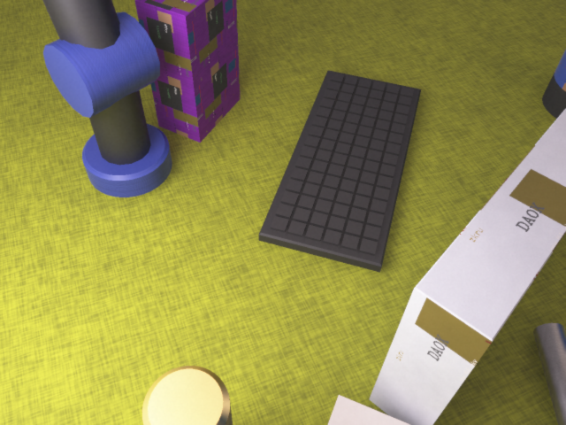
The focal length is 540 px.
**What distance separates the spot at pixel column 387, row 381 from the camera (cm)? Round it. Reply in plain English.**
The spot at pixel column 387, row 381 sits 42 cm from the camera.

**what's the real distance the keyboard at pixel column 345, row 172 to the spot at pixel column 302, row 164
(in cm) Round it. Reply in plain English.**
The distance separating the keyboard at pixel column 345, row 172 and the spot at pixel column 302, row 164 is roughly 5 cm.

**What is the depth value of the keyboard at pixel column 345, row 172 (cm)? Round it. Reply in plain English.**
The keyboard at pixel column 345, row 172 is at a depth of 62 cm.

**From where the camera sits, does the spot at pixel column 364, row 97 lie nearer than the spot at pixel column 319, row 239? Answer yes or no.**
no

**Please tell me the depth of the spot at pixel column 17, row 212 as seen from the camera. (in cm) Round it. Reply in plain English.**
Looking through the camera, the spot at pixel column 17, row 212 is about 59 cm away.

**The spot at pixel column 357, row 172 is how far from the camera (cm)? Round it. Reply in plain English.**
The z-distance from the camera to the spot at pixel column 357, row 172 is 62 cm.

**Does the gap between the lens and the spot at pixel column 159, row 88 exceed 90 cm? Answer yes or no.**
no

